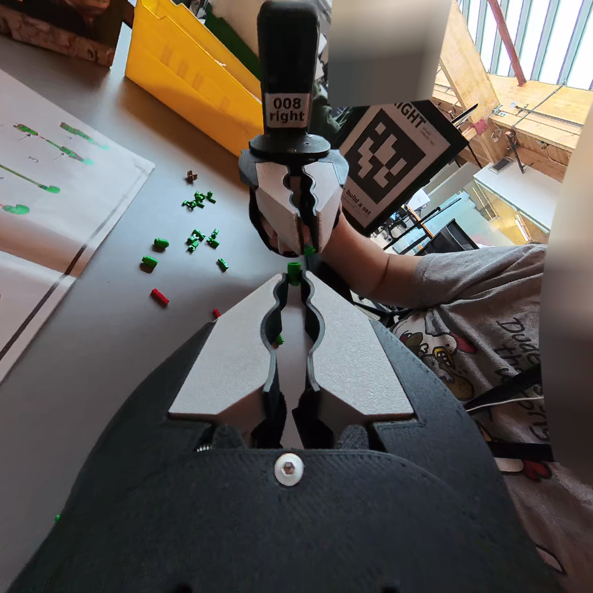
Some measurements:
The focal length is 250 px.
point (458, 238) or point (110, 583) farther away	point (458, 238)
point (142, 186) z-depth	26.7 cm
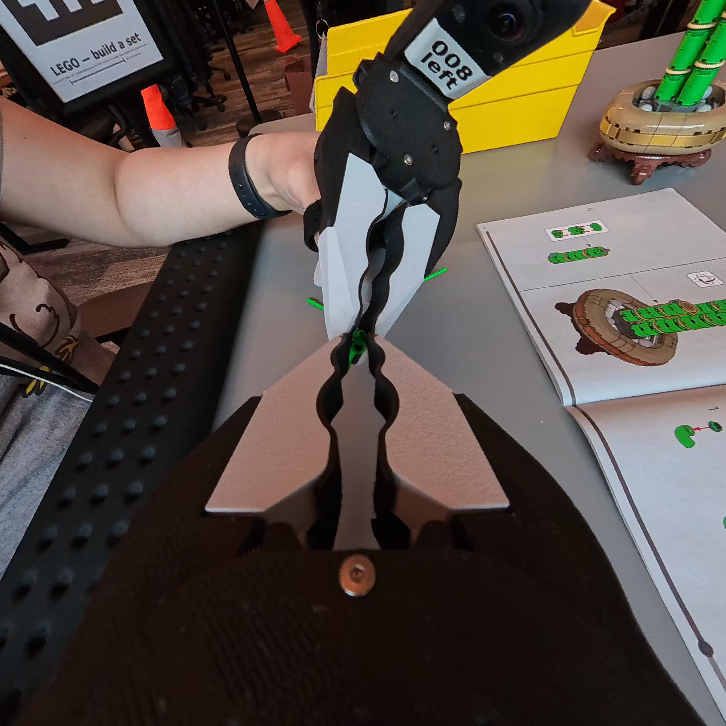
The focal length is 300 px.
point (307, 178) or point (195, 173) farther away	point (195, 173)
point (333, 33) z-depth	42.1 cm
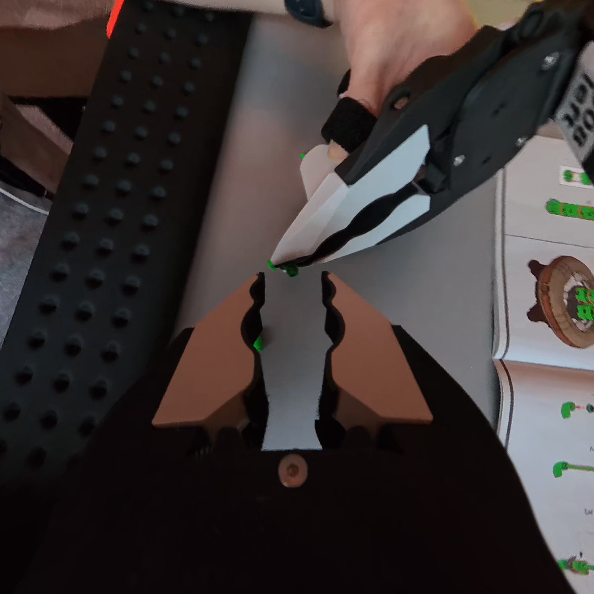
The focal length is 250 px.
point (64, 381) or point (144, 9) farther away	point (144, 9)
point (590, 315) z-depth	19.2 cm
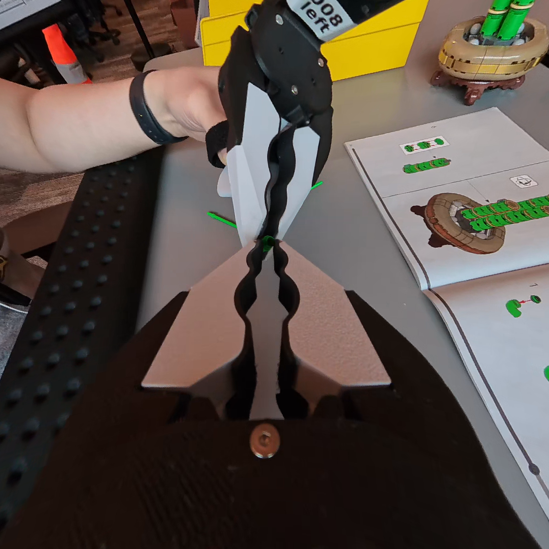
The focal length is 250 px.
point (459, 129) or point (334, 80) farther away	point (334, 80)
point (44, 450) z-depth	16.1 cm
